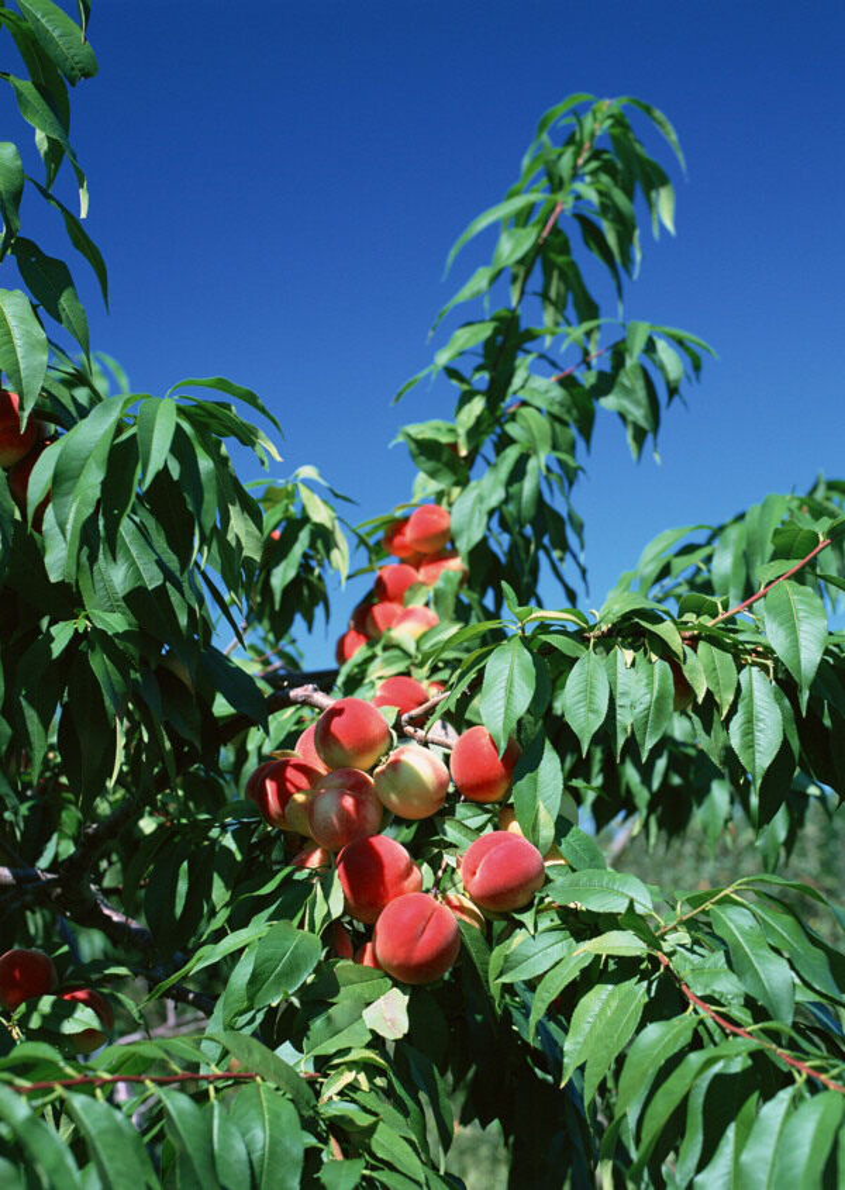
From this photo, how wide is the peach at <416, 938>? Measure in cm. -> 6.9 centimeters
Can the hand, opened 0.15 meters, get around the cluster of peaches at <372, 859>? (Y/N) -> N
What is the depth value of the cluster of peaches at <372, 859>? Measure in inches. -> 45.5 inches
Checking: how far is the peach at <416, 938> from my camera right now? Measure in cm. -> 110.6 centimeters
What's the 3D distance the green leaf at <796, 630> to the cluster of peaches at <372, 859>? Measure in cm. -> 38.1 centimeters
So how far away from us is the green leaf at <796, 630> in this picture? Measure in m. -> 1.123 meters
